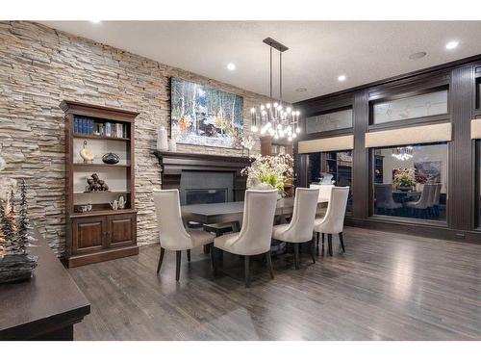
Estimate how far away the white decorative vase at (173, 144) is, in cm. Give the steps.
Endpoints: (172, 138), (172, 151)
Real size ≈ 24.2 cm
Apparent size = 151 - 138 = 13 px
Focal length ≈ 260 px
Depth = focal length * real size / apparent size = 260 * 24.2 / 13 = 484.0 cm
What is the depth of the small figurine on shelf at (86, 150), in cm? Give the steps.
Endpoints: (83, 141), (93, 161)
Real size ≈ 30.7 cm
Apparent size = sqrt((93 - 83)^2 + (161 - 141)^2) = 22 px
Depth = focal length * real size / apparent size = 260 * 30.7 / 22 = 362.8 cm
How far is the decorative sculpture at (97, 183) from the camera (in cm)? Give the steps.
Endpoints: (87, 188), (108, 188)
Real size ≈ 30.9 cm
Apparent size = 108 - 87 = 21 px
Depth = focal length * real size / apparent size = 260 * 30.9 / 21 = 382.6 cm
